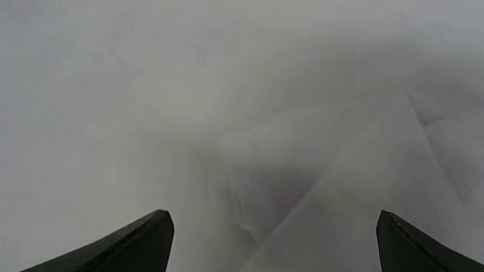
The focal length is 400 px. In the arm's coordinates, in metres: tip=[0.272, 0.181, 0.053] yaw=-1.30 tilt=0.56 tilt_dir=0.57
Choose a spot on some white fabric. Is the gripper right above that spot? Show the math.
White fabric: at (273, 84)
Spot straight below the gripper: (292, 183)
Error right in the image ≈ -0.008 m
Error up in the image ≈ 0.045 m
Image right, in the arm's axes = (cos(yaw), sin(yaw)) = (cos(-1.30), sin(-1.30)) = (0.267, -0.964)
Image up, in the arm's axes = (-sin(yaw), cos(yaw)) = (0.964, 0.267)
Move = error right × image right + error up × image up = -0.008 × (0.267, -0.964) + 0.045 × (0.964, 0.267) = (0.041, 0.020) m
Target = tip + move = (0.272, 0.181) + (0.041, 0.020) = (0.313, 0.201) m
Distance to move = √(0.041² + 0.020²) = 0.046 m
Lined up (within 0.02 m)? 0.046 ≥ 0.02, so no
